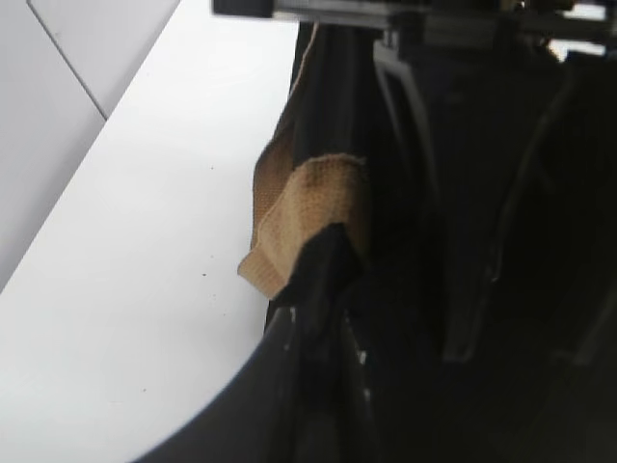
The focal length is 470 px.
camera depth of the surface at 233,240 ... 42cm
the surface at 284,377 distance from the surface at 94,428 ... 33cm
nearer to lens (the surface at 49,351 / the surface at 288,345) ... the surface at 288,345
